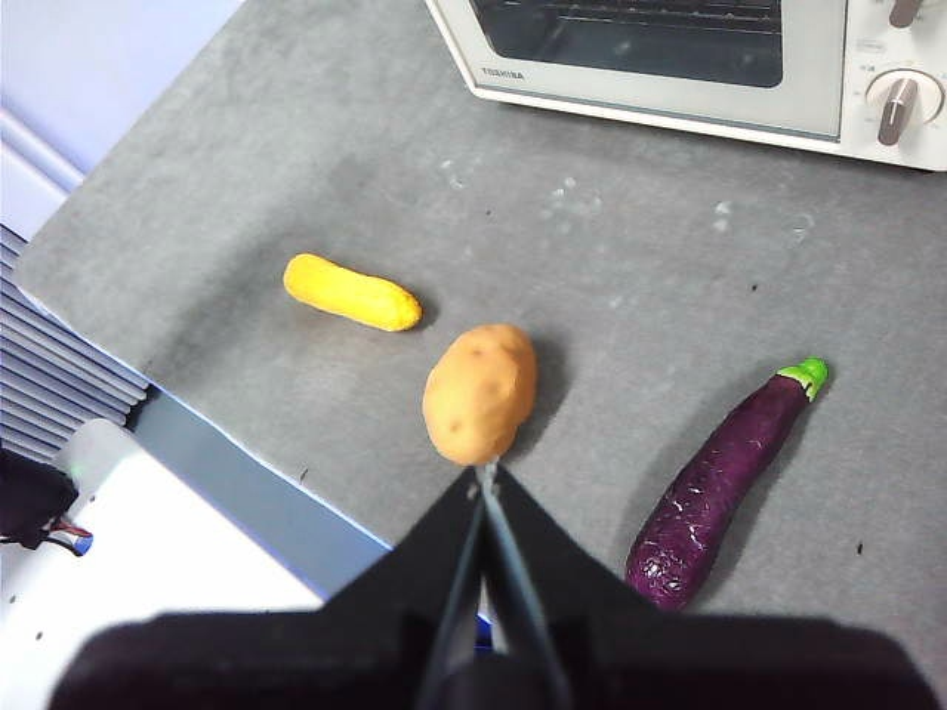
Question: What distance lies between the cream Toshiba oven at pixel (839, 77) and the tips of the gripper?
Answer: Measured from the fingertips, the cream Toshiba oven at pixel (839, 77) is 348 millimeters away.

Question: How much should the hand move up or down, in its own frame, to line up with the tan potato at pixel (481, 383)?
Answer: For the arm to point straight at the tan potato at pixel (481, 383), its up/down shift in the gripper frame is 87 millimeters down.

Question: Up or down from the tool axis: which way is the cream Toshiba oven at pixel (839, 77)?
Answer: In gripper coordinates, pointing straight at the cream Toshiba oven at pixel (839, 77) requires the gripper to move up.

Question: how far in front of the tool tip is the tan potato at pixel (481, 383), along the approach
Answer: Projected onto the approach axis, the distance from the fingertips to the tan potato at pixel (481, 383) comes to 244 millimeters.

